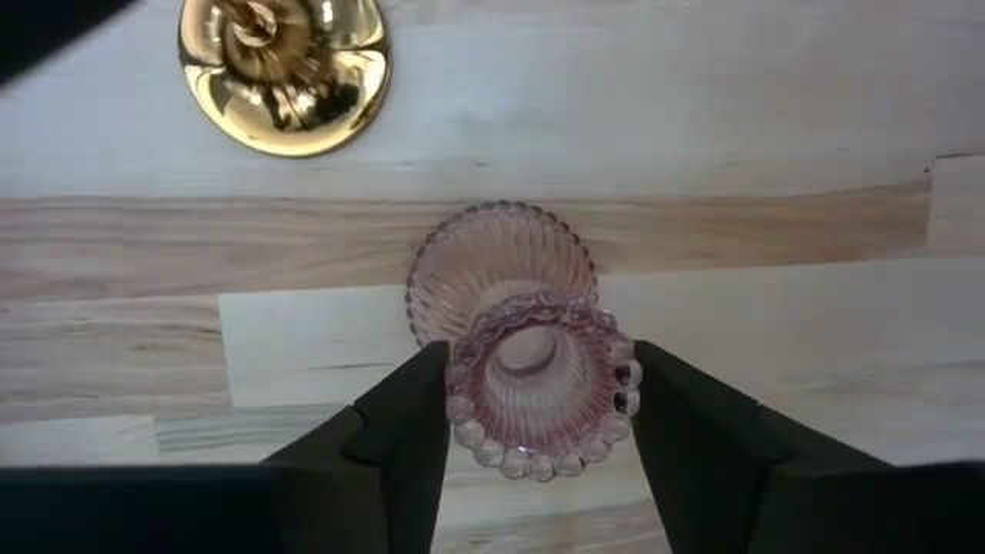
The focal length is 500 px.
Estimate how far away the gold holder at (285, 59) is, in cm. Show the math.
Real span ≈ 6.3 cm
Opposite edges: (186, 78), (388, 78)
Span in the image = 388 - 186 = 202 px
Depth = focal length · real span / span in the image = 500 · 6.3 / 202 = 15.6 cm
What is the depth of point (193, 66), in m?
0.155
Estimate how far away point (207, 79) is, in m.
0.156
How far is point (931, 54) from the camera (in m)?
0.181
